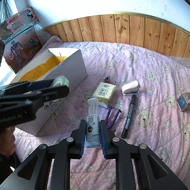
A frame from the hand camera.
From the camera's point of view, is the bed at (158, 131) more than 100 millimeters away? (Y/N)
Y
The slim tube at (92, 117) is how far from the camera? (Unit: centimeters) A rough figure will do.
12 centimeters
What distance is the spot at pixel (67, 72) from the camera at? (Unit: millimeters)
263 millimeters
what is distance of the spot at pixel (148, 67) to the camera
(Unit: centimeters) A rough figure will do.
34 centimeters
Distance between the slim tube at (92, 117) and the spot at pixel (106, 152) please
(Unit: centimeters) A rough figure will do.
6 centimeters
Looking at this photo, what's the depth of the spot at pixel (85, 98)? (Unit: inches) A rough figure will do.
11 inches
